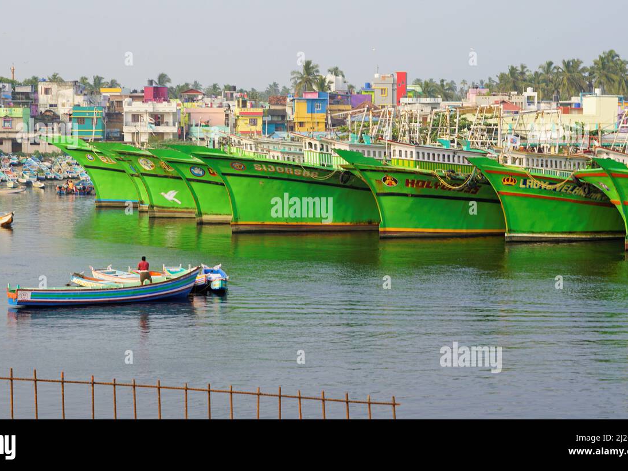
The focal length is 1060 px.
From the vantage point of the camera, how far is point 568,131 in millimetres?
73646

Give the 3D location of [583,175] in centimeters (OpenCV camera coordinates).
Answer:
(1295, -289, 5131)

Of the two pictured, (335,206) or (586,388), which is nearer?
(586,388)

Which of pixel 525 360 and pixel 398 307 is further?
pixel 398 307

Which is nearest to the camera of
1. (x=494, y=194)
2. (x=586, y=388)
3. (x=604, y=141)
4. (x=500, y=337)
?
(x=586, y=388)

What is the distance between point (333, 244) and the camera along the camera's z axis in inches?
2165

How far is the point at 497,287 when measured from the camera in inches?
1657

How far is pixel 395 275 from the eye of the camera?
1776 inches

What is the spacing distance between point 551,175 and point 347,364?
2732cm

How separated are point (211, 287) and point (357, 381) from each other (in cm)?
1304

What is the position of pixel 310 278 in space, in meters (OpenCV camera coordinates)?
(-0.14, 1.78, 43.97)

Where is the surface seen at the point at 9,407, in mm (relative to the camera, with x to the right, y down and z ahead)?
(-7390, 4175, 25744)

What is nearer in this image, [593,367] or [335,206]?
[593,367]

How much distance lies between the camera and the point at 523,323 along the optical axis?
116 feet

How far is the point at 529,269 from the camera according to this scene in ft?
153

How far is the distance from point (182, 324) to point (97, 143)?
45534 millimetres

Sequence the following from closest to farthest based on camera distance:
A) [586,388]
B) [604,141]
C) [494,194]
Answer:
[586,388]
[494,194]
[604,141]

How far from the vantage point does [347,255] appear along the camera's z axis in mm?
51085

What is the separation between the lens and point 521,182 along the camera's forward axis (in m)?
53.6

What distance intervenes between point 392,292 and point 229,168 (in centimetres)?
2070

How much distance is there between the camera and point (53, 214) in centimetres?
7286

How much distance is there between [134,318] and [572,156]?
2852cm

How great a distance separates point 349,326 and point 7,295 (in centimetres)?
1267
